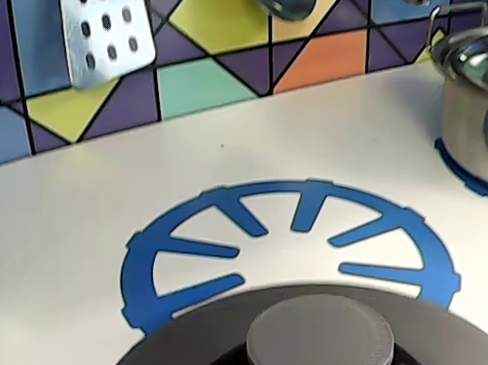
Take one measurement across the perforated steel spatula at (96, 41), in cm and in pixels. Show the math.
True size ≈ 3.1 cm
Endpoints: (65, 45), (151, 34)
Size in pixels = √((151 − 65)² + (45 − 34)²) = 87 px
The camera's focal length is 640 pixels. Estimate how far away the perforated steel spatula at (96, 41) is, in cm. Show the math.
Distance from the camera = focal length × true size ÷ size in pixels = 640 × 3.1 ÷ 87 = 22.8 cm
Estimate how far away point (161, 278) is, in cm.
17.8
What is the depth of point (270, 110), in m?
0.287
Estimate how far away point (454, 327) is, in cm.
15.4
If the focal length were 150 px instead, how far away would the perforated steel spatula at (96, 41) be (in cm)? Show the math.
Distance from the camera = focal length × true size ÷ size in pixels = 150 × 3.1 ÷ 87 = 5.3 cm
